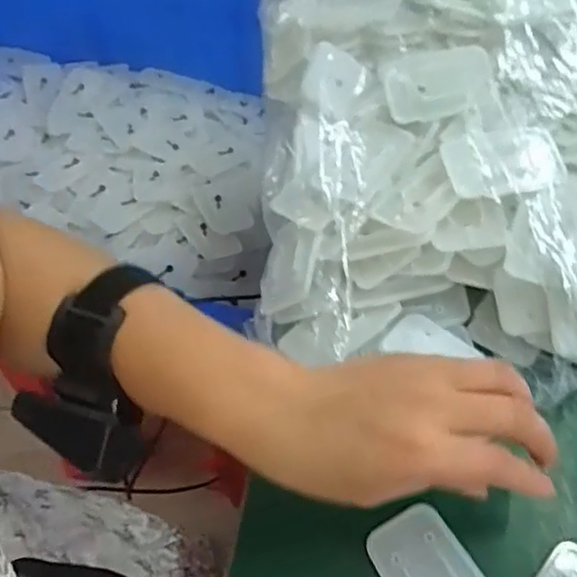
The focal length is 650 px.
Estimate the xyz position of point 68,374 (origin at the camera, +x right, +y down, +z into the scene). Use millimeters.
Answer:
(-109, 44, 333)

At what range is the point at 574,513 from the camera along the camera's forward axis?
1.080 feet

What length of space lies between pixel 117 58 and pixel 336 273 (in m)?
0.553

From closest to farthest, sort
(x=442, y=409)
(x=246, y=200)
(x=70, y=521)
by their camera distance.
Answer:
(x=442, y=409) → (x=70, y=521) → (x=246, y=200)

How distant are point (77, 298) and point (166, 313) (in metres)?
0.042

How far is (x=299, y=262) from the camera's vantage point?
15.32 inches

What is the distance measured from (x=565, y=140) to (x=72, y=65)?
2.063 feet

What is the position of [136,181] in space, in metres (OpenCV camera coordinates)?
(-0.149, -0.103, 0.679)

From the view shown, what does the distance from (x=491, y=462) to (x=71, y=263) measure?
22.2cm

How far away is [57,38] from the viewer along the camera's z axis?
2.681 feet

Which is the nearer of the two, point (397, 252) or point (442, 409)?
point (442, 409)

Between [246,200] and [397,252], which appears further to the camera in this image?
[246,200]

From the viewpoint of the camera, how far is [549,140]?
0.390m

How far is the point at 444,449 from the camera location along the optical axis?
10.37 inches

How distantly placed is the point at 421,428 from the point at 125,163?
0.521 m

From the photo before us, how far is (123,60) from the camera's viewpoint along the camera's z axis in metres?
0.821

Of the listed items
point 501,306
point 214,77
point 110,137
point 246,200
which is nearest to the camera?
point 501,306

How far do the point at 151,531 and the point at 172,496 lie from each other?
13.2cm

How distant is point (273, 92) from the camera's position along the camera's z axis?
18.10 inches

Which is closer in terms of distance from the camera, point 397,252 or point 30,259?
point 30,259

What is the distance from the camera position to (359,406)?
0.898 ft

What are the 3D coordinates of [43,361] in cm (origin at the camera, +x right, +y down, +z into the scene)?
(-12.2, 3.8, 33.8)

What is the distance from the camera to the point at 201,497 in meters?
0.598
